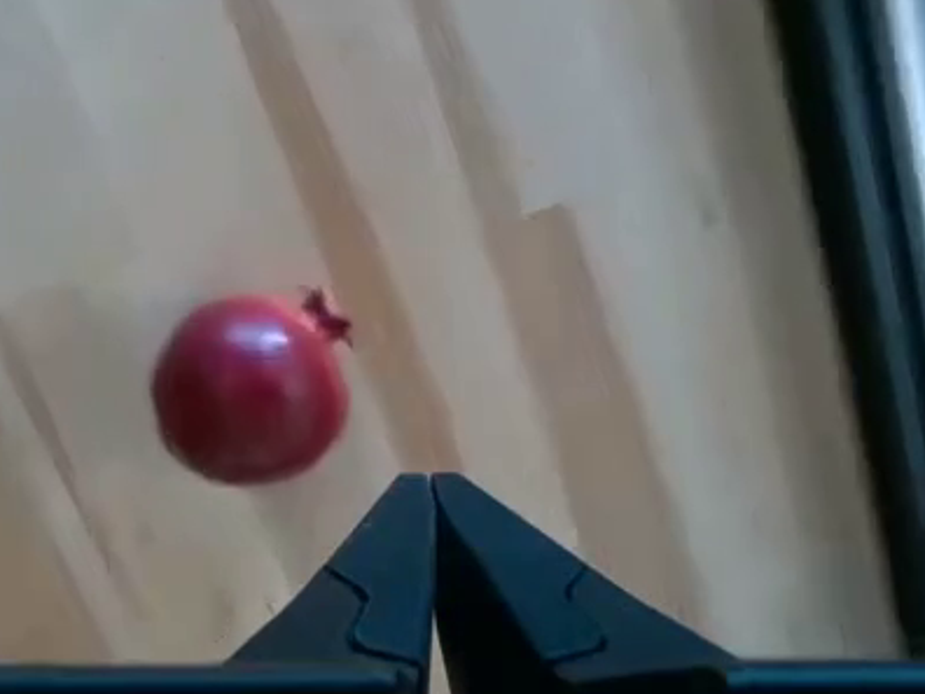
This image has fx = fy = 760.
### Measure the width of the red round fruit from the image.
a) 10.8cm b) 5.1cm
b) 5.1cm

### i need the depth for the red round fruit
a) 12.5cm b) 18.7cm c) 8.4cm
b) 18.7cm

